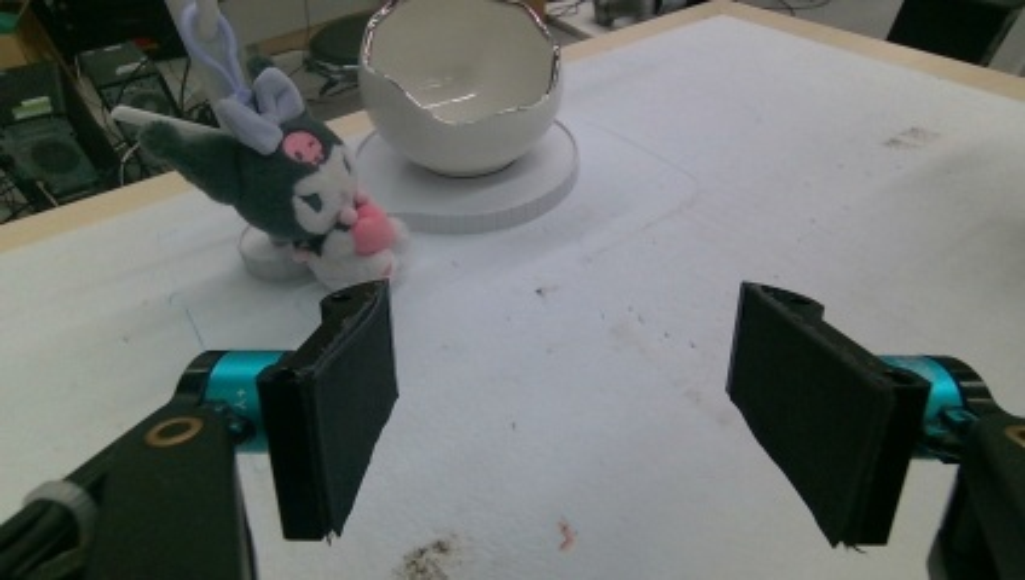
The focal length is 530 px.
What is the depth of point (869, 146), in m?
0.415
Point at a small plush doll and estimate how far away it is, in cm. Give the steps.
Location: (271, 167)
Opposite edges: (251, 224), (323, 127)
Size in the image = √((323 − 251)² + (224 − 127)²) = 121 px
Physical size ≈ 6.0 cm
Distance from the camera = focal length × physical size / size in the image = 530 × 6.0 / 121 = 26.3 cm
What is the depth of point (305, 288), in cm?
31.0
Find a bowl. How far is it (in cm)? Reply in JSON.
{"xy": [460, 61], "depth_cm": 39.4}
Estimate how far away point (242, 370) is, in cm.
7.8
